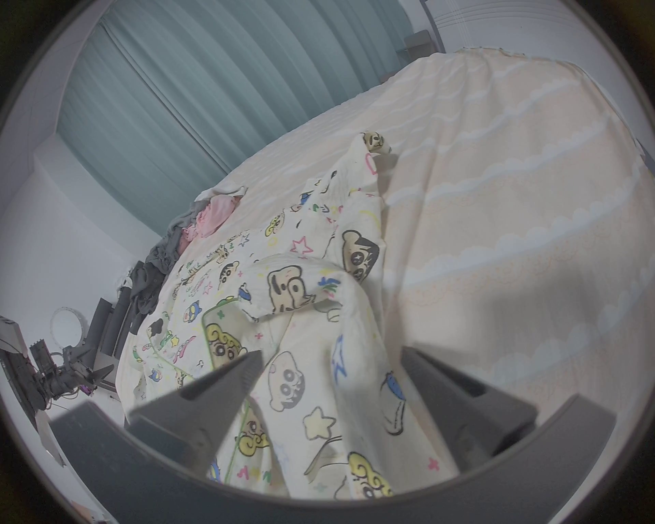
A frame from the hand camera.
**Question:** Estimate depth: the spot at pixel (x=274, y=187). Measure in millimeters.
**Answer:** 356

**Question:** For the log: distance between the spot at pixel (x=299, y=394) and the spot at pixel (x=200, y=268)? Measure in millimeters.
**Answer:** 336

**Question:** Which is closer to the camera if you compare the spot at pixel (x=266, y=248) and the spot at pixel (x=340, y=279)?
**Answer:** spot at pixel (x=340, y=279)

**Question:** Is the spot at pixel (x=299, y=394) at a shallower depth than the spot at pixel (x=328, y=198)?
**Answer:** yep

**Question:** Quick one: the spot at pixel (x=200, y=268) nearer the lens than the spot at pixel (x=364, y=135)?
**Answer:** nope

